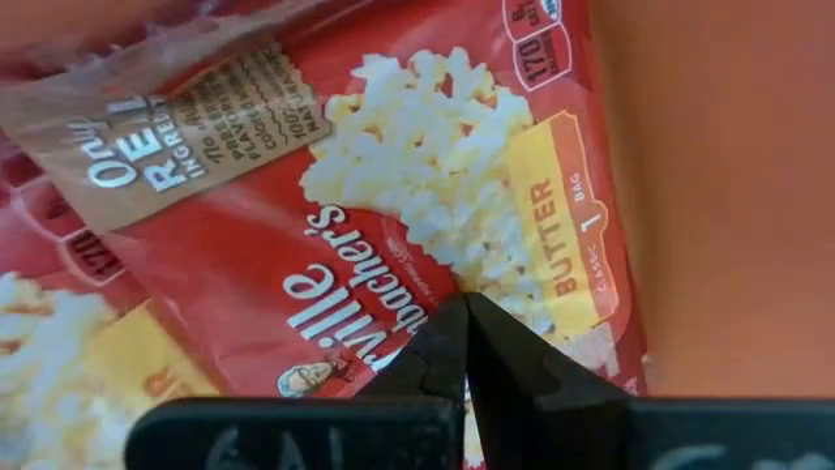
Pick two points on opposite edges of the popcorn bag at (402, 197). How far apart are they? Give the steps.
Actual size ~ 12.0 cm
Edge pixels: (69, 202), (612, 194)
Apparent size = sqrt((612 - 69)**2 + (202 - 194)**2) = 543 px
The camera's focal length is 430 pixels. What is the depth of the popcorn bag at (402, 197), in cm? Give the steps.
Distance = focal length * actual size / apparent size = 430 * 12.0 / 543 = 9.5 cm
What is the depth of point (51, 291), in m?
0.08
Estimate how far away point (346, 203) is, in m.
0.09
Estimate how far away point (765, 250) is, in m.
0.11
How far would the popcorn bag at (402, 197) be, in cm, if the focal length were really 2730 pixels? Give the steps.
Distance = focal length * actual size / apparent size = 2730 * 12.0 / 543 = 60.3 cm
